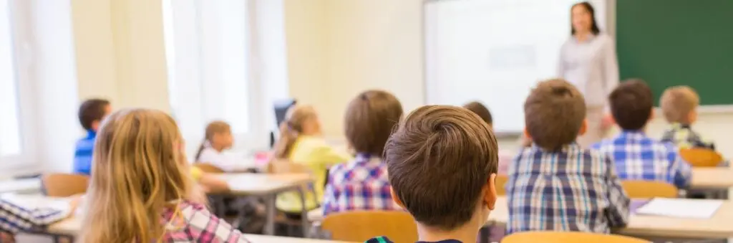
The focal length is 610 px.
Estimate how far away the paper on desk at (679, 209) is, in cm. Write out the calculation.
Opposite edges: (640, 207), (717, 209)
True span ≈ 29.3 cm
Apparent span = √((717 - 640)² + (209 - 207)²) = 77 px
Depth = focal length × true span / apparent span = 610 × 29.3 / 77 = 232.1 cm
